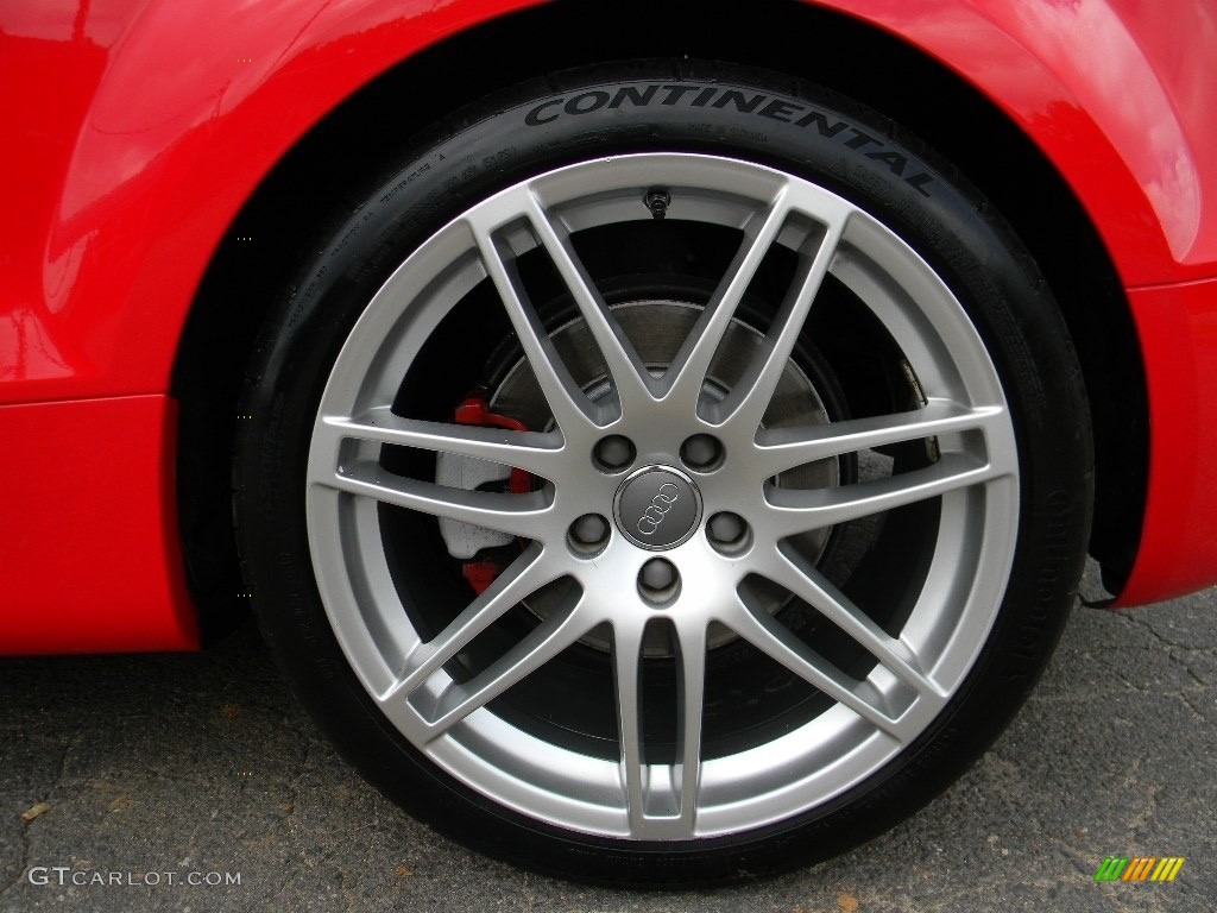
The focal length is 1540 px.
dist the alloy wheel spoke @ column 863, row 434 to the continental lettering on tire @ column 741, row 105?
a. 14 cm b. 27 cm c. 52 cm
b.

Measure the audi center cap @ column 657, row 508 to pixel column 92, row 764, straight line.
a. 61 cm b. 120 cm
a.

More than 200 cm between the camera and the black tire @ column 661, row 293?
a. Yes b. No
b.

How far away does the continental lettering on tire @ column 741, row 105 sit from the point where this was shot?
a. 70 cm b. 113 cm
b.

distance from camera to pixel column 92, row 764?
a. 52 cm b. 141 cm c. 86 cm
b.

Compute the depth of the red brake caliper in camera coordinates.
a. 323 cm b. 132 cm c. 85 cm d. 207 cm
b.

